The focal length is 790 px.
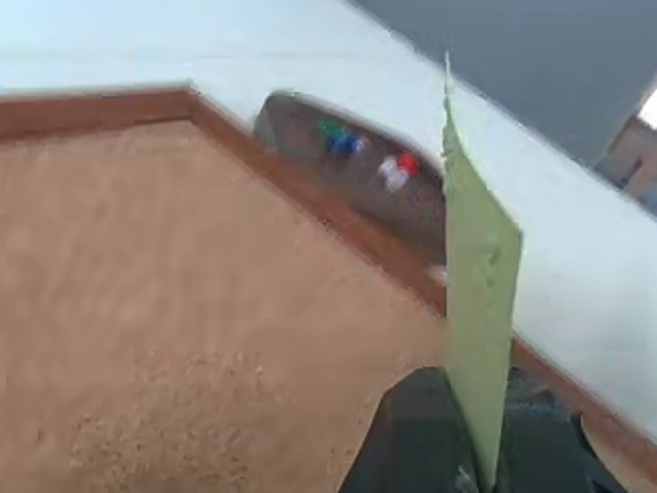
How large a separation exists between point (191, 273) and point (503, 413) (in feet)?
0.48

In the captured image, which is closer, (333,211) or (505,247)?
(505,247)

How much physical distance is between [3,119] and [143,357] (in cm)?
9.2

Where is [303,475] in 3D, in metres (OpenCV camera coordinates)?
(-0.005, 0.049, 0.164)

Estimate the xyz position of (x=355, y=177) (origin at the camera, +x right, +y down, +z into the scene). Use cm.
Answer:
(1.1, -2.6, 31.2)

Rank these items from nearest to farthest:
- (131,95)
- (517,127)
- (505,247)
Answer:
(505,247), (131,95), (517,127)

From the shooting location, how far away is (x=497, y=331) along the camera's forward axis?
0.07 m

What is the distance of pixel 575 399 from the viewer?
0.25m

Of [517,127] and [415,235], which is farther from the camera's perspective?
[517,127]

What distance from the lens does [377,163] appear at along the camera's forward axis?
0.33 meters

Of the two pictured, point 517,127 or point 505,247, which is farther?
point 517,127

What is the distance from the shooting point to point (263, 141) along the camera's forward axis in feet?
1.04

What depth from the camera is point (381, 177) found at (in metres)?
0.32

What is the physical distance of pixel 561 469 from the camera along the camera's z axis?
65 mm

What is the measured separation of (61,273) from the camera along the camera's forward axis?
0.605 ft

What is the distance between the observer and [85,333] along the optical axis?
0.17 meters

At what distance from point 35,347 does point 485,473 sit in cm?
11.9

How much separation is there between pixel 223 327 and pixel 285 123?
0.486 ft

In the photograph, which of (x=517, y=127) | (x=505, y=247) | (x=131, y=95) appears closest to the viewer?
(x=505, y=247)

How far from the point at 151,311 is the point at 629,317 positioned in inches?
10.57

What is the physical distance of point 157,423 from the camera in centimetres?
15.8

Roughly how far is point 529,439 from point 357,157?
10.49 inches

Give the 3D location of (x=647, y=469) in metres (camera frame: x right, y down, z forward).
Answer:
(0.100, 0.070, 0.233)
